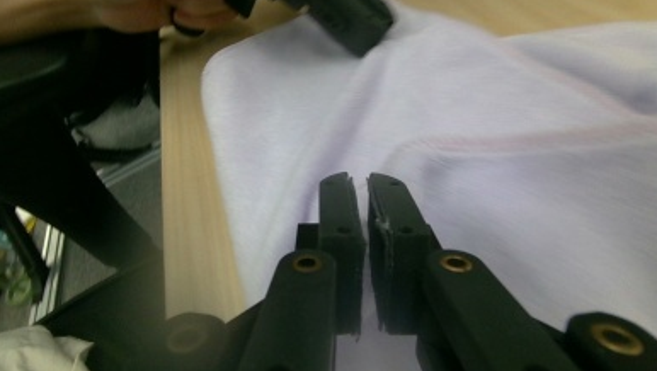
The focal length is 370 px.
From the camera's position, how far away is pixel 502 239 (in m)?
0.108

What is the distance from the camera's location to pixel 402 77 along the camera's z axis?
0.179 metres

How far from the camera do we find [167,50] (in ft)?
0.931

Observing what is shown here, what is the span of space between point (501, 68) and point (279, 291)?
0.152 metres

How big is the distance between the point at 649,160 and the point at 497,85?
0.229 feet

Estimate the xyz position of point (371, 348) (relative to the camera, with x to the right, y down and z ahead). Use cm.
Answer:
(1.1, 4.2, 9.6)

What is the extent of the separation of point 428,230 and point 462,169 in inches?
2.37

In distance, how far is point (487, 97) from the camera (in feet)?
0.521

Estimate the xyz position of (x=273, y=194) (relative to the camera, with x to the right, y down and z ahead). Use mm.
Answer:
(-24, 4, 164)

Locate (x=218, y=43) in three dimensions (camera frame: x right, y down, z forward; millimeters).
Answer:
(-79, -103, 265)

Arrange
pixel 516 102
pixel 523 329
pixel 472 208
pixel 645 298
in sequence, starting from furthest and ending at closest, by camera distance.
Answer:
pixel 516 102
pixel 472 208
pixel 645 298
pixel 523 329

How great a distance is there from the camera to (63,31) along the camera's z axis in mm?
264

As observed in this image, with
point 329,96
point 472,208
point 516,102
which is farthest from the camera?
point 329,96

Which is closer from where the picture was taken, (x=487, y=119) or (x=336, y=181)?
(x=336, y=181)

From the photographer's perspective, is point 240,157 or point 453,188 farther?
point 240,157

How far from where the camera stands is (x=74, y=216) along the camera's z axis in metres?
0.363

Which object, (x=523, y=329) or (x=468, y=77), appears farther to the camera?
(x=468, y=77)

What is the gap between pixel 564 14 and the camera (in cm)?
18.2

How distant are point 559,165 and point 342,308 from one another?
3.38 inches

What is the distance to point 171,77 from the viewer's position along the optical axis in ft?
0.861

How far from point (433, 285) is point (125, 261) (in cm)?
44.4

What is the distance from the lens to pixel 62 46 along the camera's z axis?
26.2 centimetres

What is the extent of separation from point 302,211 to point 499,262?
2.89 inches
